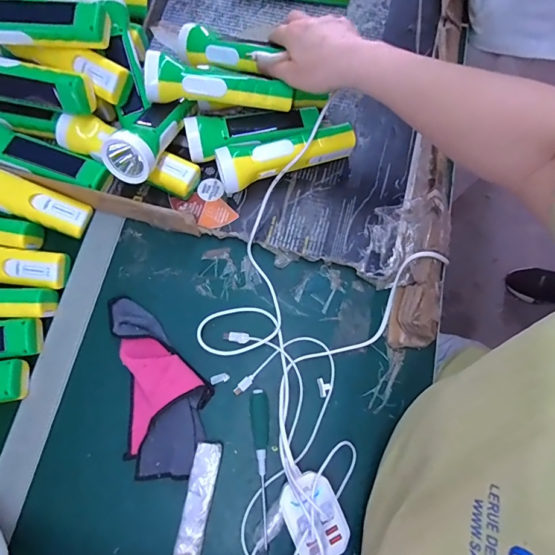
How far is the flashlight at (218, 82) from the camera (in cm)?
44.3
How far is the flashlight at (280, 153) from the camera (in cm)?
46.9
